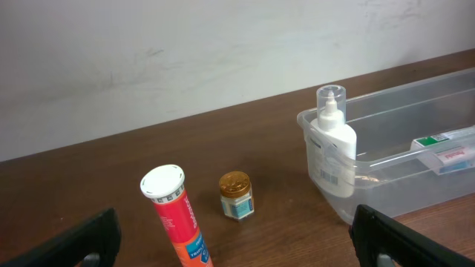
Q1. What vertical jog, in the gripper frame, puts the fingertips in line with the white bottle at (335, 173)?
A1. 8.2 cm down

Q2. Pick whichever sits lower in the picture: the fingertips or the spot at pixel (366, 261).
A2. the spot at pixel (366, 261)

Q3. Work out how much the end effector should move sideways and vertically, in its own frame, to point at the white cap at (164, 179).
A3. 5.4 cm to the left, 3.6 cm down

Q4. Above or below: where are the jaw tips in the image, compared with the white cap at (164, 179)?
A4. below

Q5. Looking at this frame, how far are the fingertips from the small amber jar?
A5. 20.1 cm

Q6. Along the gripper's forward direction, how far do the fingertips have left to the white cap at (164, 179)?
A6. 7.4 cm

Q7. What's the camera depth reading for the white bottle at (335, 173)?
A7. 26.3 cm

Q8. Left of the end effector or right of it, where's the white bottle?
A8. right

